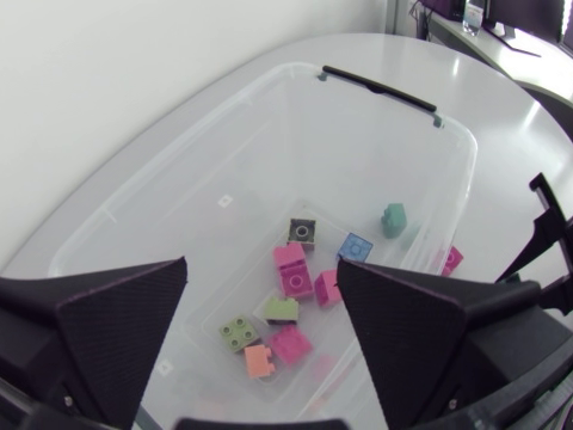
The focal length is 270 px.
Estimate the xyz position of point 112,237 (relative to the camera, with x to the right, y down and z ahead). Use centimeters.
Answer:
(-12.3, 1.8, 16.4)

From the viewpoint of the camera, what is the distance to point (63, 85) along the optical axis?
11.47 inches

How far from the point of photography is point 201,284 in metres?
0.288

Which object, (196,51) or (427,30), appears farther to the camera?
(427,30)

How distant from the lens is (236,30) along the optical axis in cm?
51.2

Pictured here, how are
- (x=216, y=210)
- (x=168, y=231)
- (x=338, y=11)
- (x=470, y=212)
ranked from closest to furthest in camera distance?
(x=168, y=231) < (x=216, y=210) < (x=470, y=212) < (x=338, y=11)

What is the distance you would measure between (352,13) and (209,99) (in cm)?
76.7

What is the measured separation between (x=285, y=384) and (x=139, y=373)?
0.723 feet

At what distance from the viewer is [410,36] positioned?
1152mm

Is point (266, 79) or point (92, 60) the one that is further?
point (92, 60)

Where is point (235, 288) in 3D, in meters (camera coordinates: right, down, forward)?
(-0.057, 0.084, 0.298)

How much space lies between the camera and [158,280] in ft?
0.253

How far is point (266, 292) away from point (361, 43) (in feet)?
2.239

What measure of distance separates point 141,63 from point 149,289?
0.492m

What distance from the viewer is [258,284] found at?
0.980 feet

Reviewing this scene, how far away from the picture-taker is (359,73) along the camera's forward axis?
527 millimetres

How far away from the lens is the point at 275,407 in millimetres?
226

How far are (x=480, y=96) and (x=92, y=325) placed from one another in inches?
29.01

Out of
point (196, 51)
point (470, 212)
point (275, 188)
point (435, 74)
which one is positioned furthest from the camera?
point (435, 74)

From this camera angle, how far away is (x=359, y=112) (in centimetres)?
21.8

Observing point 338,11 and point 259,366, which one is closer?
point 259,366

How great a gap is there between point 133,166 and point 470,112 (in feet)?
2.216

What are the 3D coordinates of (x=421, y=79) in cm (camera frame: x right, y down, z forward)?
(32.1, -30.2, 51.2)
